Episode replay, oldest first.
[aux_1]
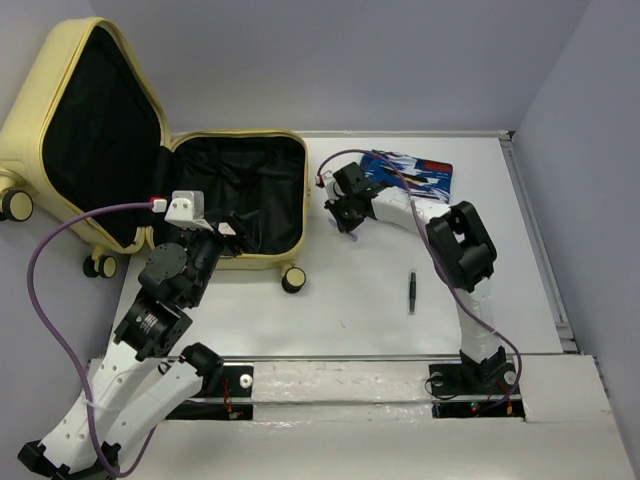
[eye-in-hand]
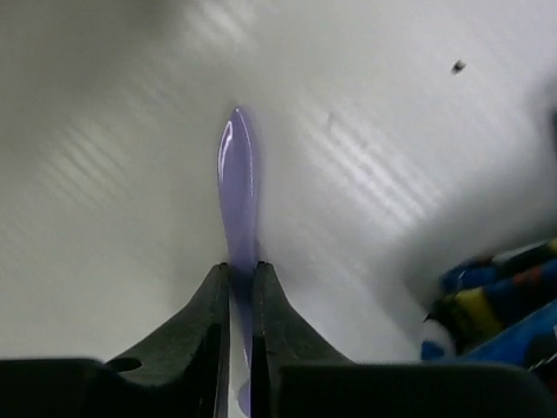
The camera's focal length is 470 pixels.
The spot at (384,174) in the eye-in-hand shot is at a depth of 14.3 centimetres.
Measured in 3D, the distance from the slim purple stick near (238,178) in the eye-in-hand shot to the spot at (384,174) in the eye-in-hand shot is 4.4 centimetres.
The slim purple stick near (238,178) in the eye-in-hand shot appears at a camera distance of 13.9 centimetres.
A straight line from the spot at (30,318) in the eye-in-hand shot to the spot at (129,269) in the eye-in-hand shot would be 4.0 centimetres long.
